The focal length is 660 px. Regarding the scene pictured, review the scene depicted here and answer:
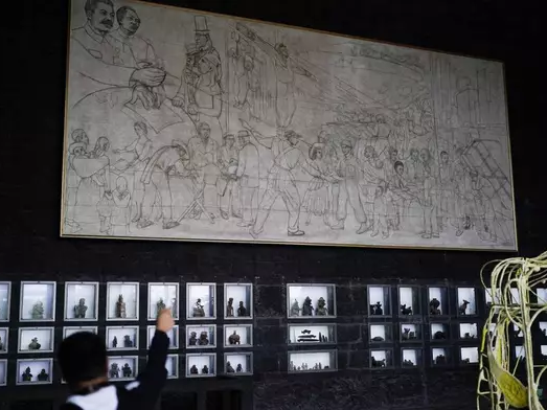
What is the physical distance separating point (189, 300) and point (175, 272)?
45 cm

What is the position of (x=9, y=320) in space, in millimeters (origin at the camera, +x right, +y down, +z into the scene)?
(-3287, 1441, 8240)

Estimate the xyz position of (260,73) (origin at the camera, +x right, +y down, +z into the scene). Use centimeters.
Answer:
(-19, -201, 1013)

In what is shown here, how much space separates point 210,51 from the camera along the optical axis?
9874 mm

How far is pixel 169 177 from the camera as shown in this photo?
9.30 m

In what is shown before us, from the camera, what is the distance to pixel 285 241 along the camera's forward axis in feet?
32.2

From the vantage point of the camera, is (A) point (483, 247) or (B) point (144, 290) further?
(A) point (483, 247)

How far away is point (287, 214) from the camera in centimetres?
991

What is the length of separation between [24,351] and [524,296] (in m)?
6.87

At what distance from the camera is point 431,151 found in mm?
11166

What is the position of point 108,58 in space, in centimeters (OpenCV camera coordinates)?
(-230, -205, 921)

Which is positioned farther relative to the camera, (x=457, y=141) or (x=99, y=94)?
(x=457, y=141)

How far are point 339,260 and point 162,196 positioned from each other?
2.94m

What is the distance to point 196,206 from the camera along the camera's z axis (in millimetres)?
9374

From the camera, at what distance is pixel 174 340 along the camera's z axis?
904 cm

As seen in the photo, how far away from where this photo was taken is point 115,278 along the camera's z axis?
29.0ft

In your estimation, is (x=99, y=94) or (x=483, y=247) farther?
(x=483, y=247)

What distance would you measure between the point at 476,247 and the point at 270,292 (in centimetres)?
385

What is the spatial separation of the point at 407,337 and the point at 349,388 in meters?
1.31

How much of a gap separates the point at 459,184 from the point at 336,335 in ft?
11.3

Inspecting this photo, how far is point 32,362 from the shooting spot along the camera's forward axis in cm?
832
